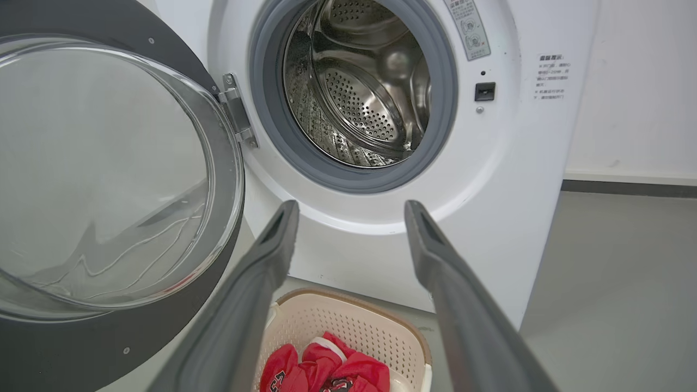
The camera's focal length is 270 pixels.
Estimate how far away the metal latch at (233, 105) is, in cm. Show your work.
True size ≈ 12.6 cm
Edge pixels: (223, 75), (245, 142)
Apparent size = sqrt((245 - 223)^2 + (142 - 75)^2) = 71 px
Depth = focal length * true size / apparent size = 270 * 12.6 / 71 = 47.9 cm
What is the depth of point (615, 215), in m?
0.752
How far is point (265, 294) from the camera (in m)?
0.077
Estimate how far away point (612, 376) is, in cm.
44.2
